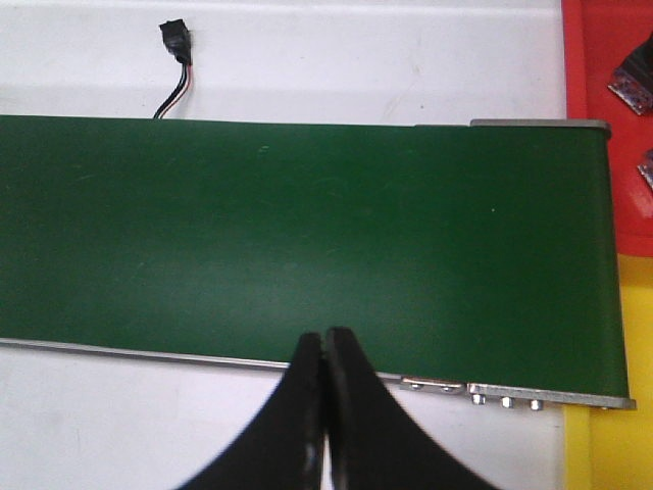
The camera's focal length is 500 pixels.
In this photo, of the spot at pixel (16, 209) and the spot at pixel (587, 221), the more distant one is the spot at pixel (16, 209).
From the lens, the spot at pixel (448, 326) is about 26.8 cm away.
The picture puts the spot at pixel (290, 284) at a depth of 28.7 cm.
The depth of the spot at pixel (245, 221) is 30.3 cm.
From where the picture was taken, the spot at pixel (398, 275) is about 28.1 cm away.
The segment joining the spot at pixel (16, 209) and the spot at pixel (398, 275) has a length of 24.5 cm.
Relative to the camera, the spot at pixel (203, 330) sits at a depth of 28.4 cm.
